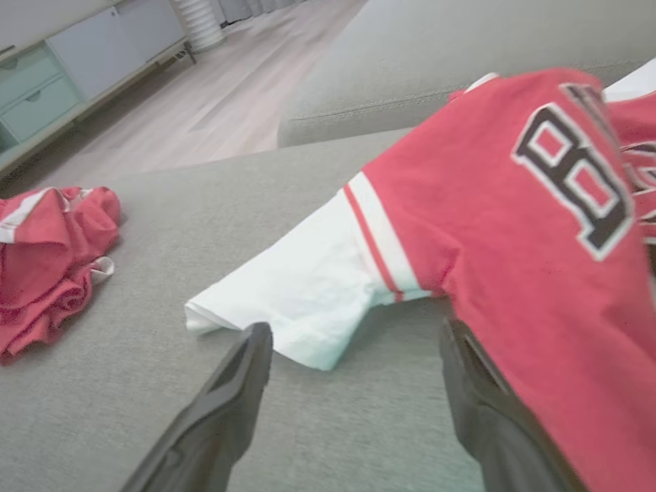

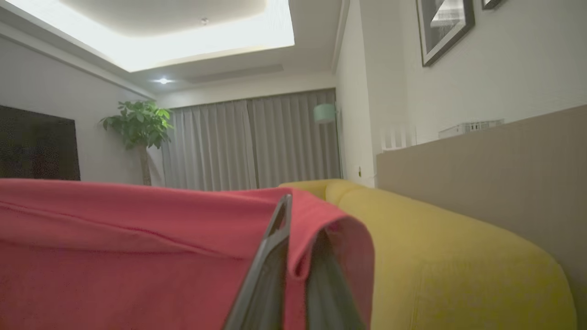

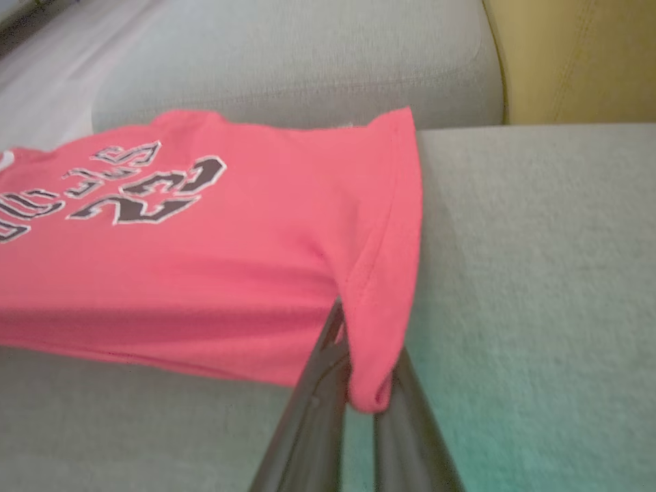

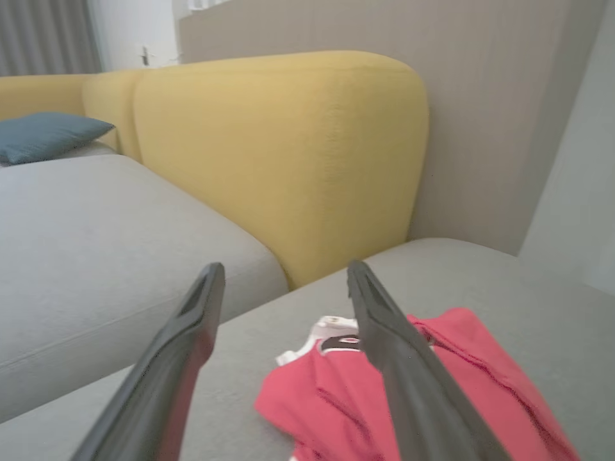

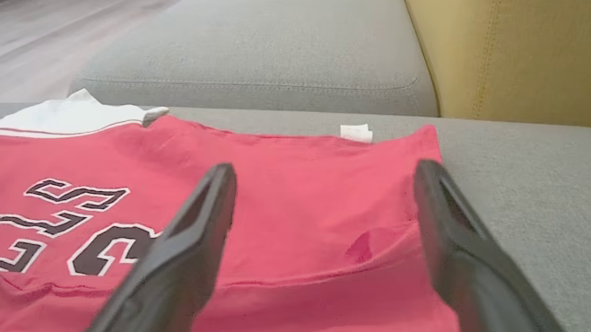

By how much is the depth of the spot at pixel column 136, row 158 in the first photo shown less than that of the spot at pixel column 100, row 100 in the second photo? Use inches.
35.7 inches
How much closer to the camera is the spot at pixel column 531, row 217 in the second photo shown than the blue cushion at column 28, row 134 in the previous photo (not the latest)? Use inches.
27.1 inches
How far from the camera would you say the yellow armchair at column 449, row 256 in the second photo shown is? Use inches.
around 15.0 inches
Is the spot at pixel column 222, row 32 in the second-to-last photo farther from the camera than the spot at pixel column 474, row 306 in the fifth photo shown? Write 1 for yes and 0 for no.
1
